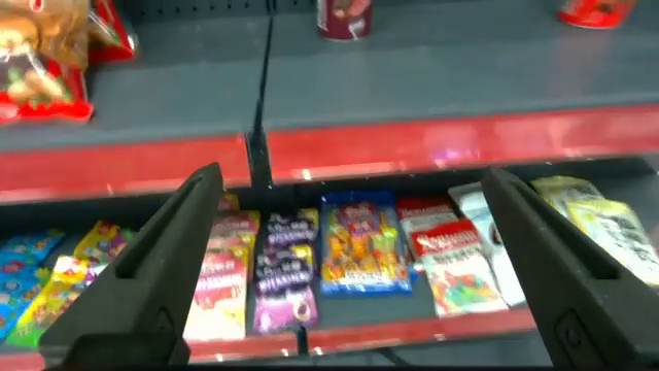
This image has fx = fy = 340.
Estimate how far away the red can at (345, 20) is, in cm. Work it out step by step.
Physical span ≈ 6.4 cm
Endpoints: (317, 20), (371, 20)
Span in pixels = 371 - 317 = 54 px
Distance = focal length * physical span / span in pixels = 340 * 6.4 / 54 = 40.3 cm
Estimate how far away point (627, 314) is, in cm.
6.9
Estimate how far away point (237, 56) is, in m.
0.387
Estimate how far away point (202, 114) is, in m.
0.293
